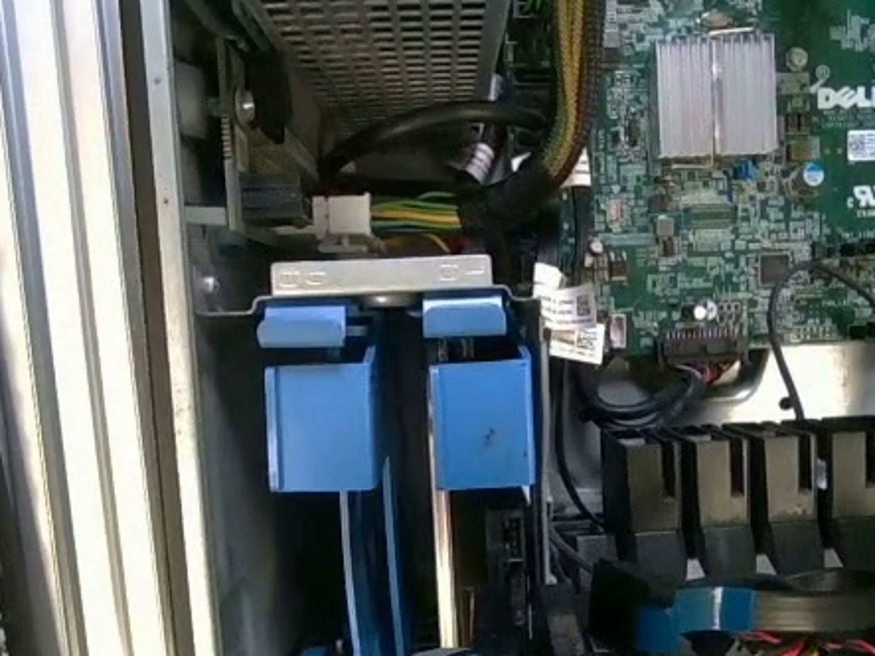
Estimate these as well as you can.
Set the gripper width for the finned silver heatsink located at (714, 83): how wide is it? A grasp on the finned silver heatsink located at (714, 83) requires a jaw opening of about 0.045 m.
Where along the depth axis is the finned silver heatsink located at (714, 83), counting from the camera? Along the camera's viewing axis, the finned silver heatsink located at (714, 83) is 0.283 m out.
